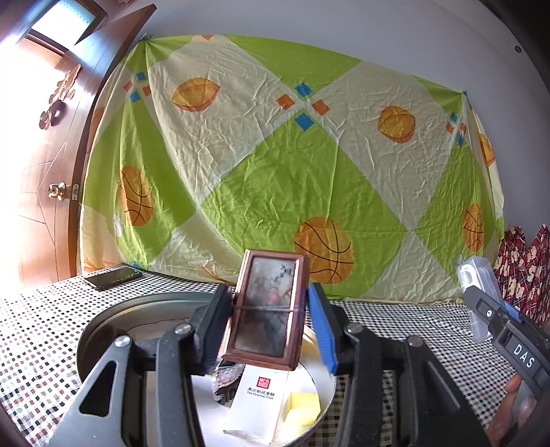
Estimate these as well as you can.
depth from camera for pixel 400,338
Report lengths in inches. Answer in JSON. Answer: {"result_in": 13}
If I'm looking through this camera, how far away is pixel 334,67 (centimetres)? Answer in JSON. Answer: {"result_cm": 44}
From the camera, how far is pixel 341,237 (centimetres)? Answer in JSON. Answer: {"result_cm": 48}
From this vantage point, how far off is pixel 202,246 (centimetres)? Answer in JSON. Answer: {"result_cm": 52}
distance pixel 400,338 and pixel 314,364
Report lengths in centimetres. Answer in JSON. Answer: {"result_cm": 24}
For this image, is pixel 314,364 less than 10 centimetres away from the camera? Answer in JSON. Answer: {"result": false}
